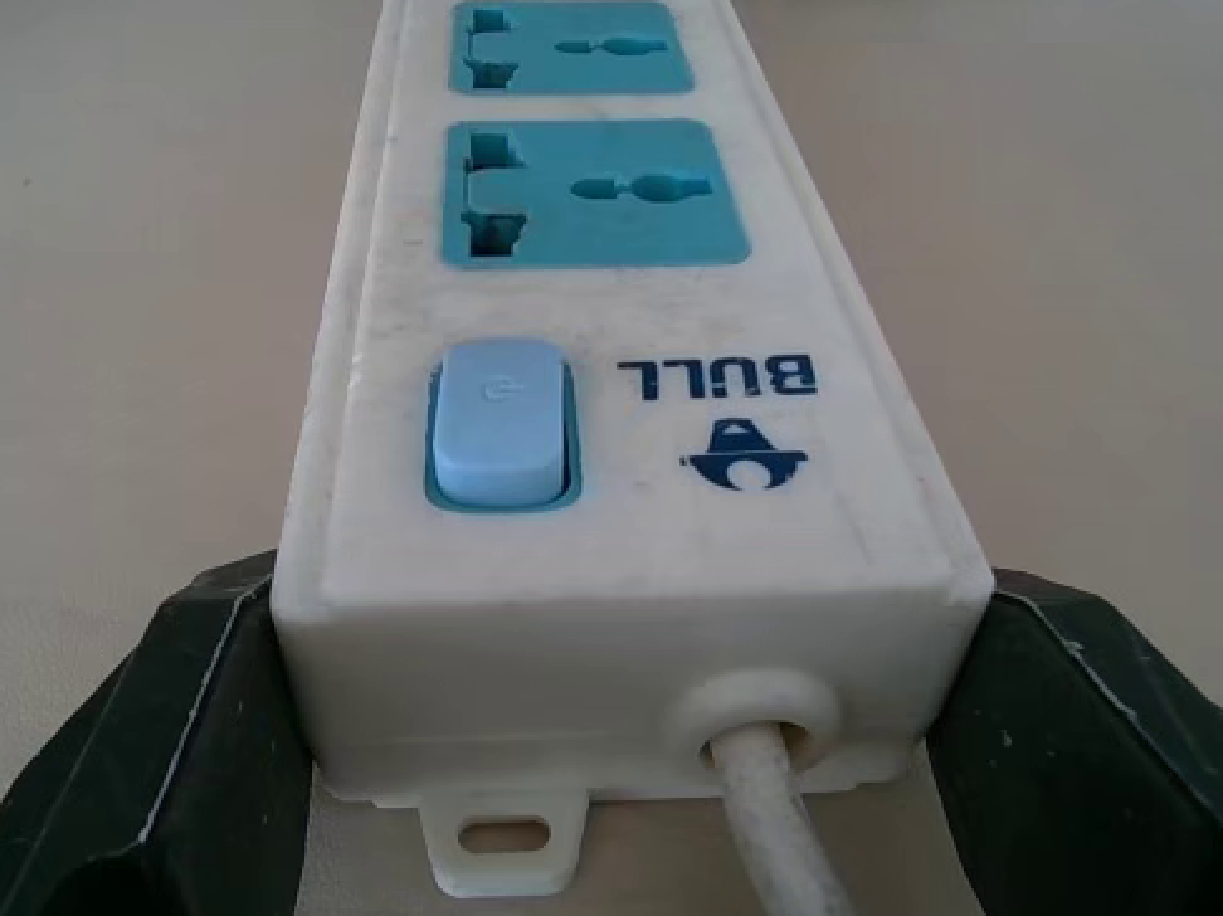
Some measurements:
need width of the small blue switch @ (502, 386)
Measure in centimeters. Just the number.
1.1
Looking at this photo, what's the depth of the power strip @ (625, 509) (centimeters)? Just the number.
8.1
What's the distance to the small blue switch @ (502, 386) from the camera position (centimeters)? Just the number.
8.5
